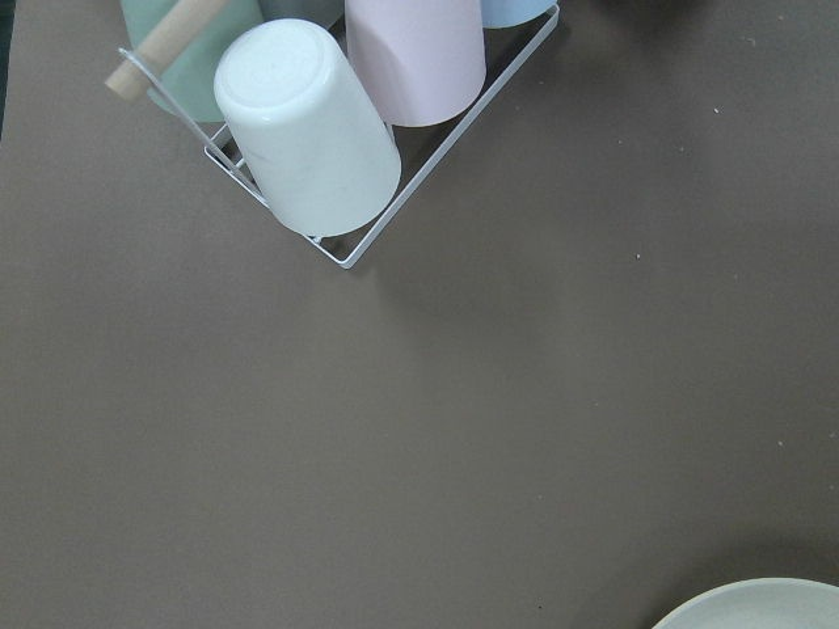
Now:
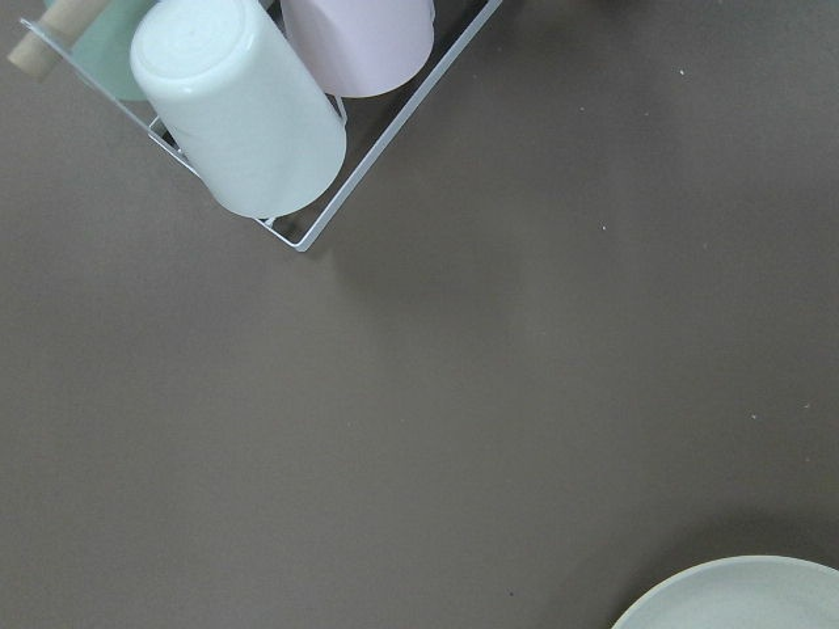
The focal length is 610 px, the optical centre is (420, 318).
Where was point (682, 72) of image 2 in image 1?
[716, 110]
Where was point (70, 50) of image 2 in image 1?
[160, 77]
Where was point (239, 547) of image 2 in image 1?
[276, 550]
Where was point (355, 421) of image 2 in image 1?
[393, 433]
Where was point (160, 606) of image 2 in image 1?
[198, 605]
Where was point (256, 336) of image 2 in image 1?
[300, 347]
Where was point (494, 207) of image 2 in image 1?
[533, 233]
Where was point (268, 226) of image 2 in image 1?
[316, 242]
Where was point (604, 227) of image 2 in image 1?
[639, 255]
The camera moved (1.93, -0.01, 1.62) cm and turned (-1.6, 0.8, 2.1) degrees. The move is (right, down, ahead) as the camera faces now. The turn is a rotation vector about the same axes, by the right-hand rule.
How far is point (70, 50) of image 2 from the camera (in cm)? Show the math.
Match in image 1: (160, 77)
Lens distortion: small
Corrected for the turn = (160, 77) rotated by (1.6, -0.8, -2.1) degrees = (138, 66)
Disparity in x = 138 − 70 = 68 px
Pixels from centre = 138 − 420 = -282 px
Depth = (focal length × move right − pixels from centre × move ahead) / disparity = (610 × 1.93 − (-282) × 1.62) / 68 = (1177.3 − (-456.84)) / 68 = 1634.14 / 68 = 24.0 cm
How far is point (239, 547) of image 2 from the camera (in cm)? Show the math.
Match in image 1: (276, 550)
Lens distortion: small
Corrected for the turn = (276, 550) rotated by (1.6, -0.8, -2.1) degrees = (277, 537)
Disparity in x = 277 − 239 = 38 px
Pixels from centre = 277 − 420 = -143 px
Depth = (focal length × move right − pixels from centre × move ahead) / disparity = (610 × 1.93 − (-143) × 1.62) / 38 = (1177.3 − (-231.66)) / 38 = 1408.96 / 38 = 37.1 cm
